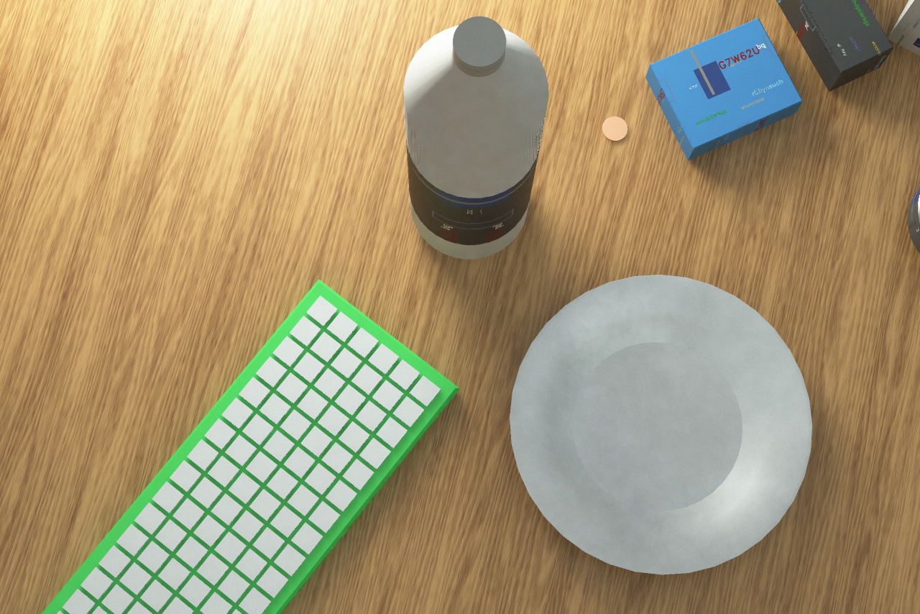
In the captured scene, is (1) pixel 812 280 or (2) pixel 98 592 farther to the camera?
(1) pixel 812 280

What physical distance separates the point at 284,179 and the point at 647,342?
29.6cm

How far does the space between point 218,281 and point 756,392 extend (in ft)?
1.313

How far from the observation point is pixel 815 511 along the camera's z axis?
115.7 centimetres

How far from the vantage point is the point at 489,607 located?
1.139 meters

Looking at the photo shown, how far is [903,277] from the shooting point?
1.197 metres

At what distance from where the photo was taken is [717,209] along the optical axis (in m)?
1.207

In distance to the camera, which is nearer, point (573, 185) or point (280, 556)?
point (280, 556)

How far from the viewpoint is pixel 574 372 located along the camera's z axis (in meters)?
1.170

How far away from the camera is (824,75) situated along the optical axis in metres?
1.221

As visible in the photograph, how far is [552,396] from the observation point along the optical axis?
1163 millimetres

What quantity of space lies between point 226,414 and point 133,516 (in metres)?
0.096

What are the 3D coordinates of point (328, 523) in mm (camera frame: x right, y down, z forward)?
(-92, 151, 1134)

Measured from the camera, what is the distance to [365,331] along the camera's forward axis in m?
1.165

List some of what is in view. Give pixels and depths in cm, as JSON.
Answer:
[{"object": "plate", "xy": [660, 424], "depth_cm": 116.6}, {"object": "bottle", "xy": [473, 136], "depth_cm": 95.5}]

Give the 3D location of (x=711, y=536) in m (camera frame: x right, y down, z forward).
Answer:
(0.177, 0.161, 1.137)

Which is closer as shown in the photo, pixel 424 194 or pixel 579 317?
pixel 424 194

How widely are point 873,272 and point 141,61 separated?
57.2 cm
